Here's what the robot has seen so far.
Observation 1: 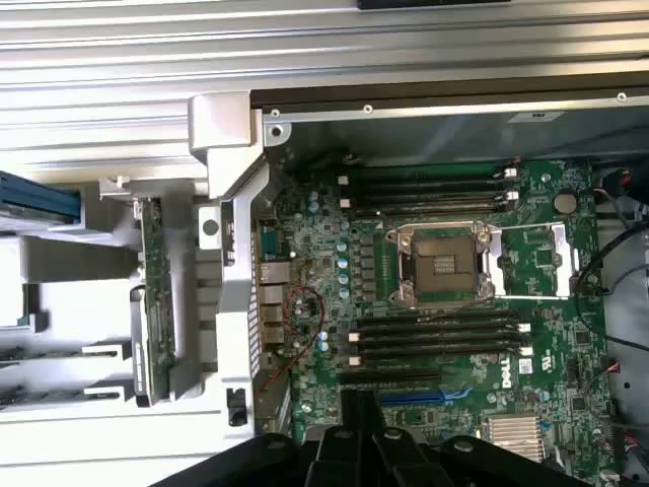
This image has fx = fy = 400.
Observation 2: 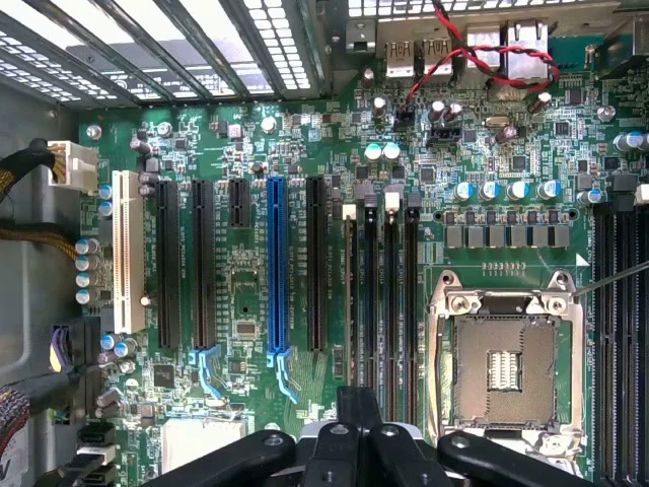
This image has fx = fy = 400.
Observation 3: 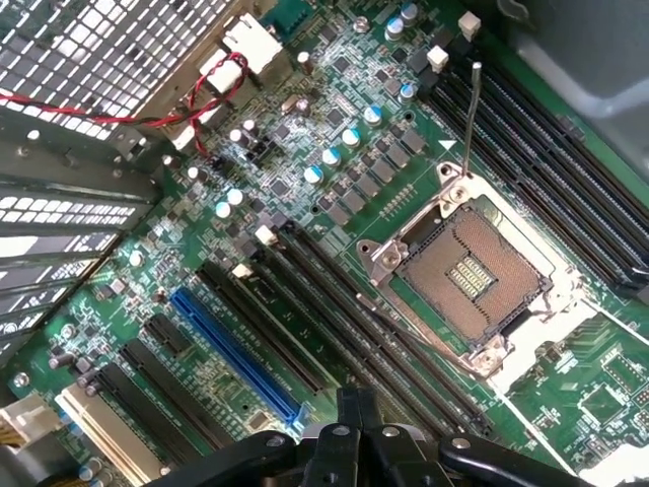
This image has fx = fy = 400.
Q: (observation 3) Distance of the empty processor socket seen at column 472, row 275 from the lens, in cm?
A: 20.2 cm
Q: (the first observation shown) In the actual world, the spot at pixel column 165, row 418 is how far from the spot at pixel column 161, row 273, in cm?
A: 14.8 cm
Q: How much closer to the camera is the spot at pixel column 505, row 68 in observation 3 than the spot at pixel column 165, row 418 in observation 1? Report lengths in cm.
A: 18.0 cm
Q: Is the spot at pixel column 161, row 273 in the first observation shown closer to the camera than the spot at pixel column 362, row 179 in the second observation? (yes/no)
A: no
